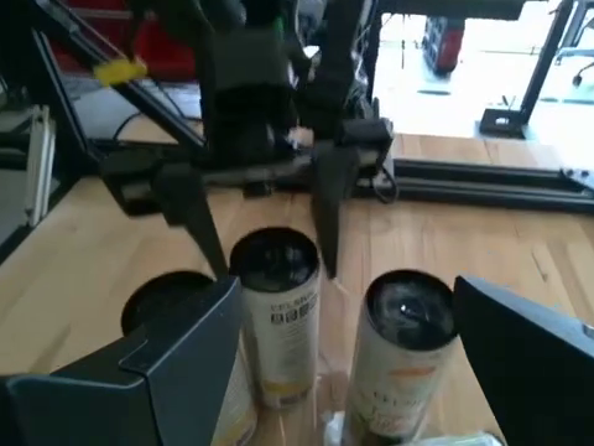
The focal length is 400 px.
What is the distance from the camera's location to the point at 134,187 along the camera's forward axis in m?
0.255

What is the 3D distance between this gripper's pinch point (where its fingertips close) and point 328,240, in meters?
0.138

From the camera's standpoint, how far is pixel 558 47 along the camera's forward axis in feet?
6.864

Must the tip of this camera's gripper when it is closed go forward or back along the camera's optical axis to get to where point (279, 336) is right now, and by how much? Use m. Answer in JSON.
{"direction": "forward", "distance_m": 0.138}

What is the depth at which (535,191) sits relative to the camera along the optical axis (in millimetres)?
529

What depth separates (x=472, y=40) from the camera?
3050mm

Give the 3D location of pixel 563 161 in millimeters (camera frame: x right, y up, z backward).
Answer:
(407, 93, -591)

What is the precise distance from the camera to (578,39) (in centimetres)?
279.6

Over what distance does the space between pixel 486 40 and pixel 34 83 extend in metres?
3.359

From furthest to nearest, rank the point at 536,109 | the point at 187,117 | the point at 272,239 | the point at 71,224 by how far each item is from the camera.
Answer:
the point at 536,109 > the point at 187,117 > the point at 71,224 > the point at 272,239

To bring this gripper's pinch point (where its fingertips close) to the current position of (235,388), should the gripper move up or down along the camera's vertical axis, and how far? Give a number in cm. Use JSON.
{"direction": "down", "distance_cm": 8.4}

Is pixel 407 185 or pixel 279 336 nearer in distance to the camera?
pixel 279 336

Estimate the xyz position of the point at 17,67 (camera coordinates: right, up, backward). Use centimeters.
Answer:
(-32.6, 18.2, -47.9)

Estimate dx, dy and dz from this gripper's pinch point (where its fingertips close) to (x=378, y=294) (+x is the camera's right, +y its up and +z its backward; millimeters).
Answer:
(31, -22, -118)

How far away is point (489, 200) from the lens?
52.3cm

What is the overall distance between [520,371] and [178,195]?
20.6cm

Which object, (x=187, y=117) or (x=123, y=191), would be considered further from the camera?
(x=187, y=117)

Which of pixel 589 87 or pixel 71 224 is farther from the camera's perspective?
pixel 589 87

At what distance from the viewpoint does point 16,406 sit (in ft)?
0.121

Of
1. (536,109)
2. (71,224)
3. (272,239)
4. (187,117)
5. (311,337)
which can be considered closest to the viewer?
(272,239)

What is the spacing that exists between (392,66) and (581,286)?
287.2cm

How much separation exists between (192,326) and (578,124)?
2937mm

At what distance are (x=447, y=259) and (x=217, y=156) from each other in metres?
0.313

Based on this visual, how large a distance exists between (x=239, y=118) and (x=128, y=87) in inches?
11.85

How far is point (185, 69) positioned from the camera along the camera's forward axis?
204.6cm

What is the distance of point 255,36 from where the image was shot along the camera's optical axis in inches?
8.53

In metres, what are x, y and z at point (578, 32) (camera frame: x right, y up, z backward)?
(2.007, 1.355, -2.750)
